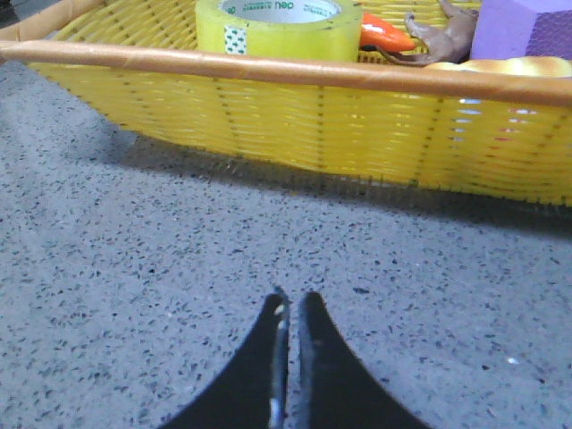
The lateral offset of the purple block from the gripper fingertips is 15 cm right.
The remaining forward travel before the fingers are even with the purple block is 21 cm.
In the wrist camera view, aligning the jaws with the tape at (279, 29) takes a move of 0 cm left and 8 cm up.
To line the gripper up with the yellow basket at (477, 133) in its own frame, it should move 7 cm right and 4 cm up.
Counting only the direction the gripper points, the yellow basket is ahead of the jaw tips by 7 cm.
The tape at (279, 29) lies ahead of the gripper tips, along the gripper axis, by 17 cm.
